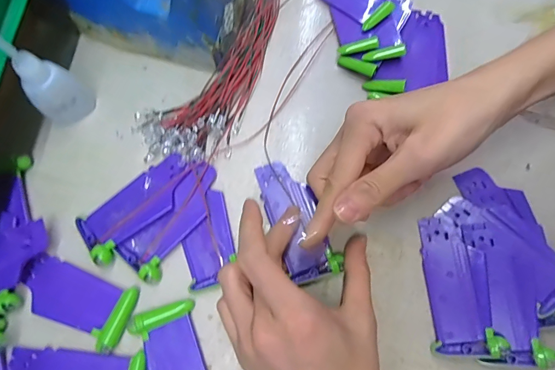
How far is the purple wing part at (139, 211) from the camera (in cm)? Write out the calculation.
Endpoints: (83, 241), (188, 166)
Physical size ≈ 9.3 cm
Size in the image = sqrt((188 - 83)^2 + (241 - 166)^2) = 129 px
Focal length ≈ 380 px
Distance from the camera = focal length * physical size / size in the image = 380 * 9.3 / 129 = 27.4 cm
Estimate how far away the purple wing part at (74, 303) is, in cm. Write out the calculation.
Endpoints: (24, 280), (129, 321)
Physical size ≈ 7.8 cm
Size in the image = sqrt((129 - 24)^2 + (321 - 280)^2) = 113 px
Distance from the camera = focal length * physical size / size in the image = 380 * 7.8 / 113 = 26.2 cm
